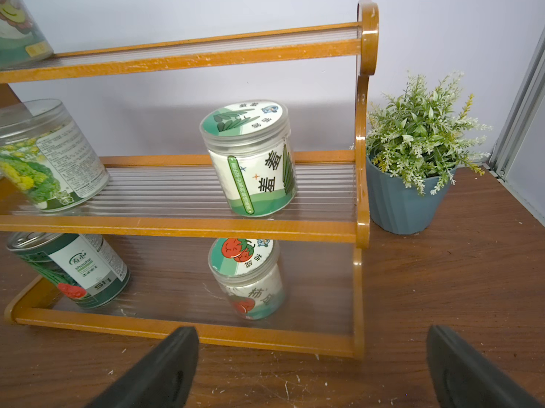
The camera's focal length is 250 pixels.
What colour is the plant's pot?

Greyish blue

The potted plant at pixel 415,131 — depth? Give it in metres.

0.305m

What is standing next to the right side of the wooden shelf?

A potted plant with green and whitish leaves is next to the shelf's right side.

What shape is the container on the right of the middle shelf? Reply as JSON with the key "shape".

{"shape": "cylinder"}

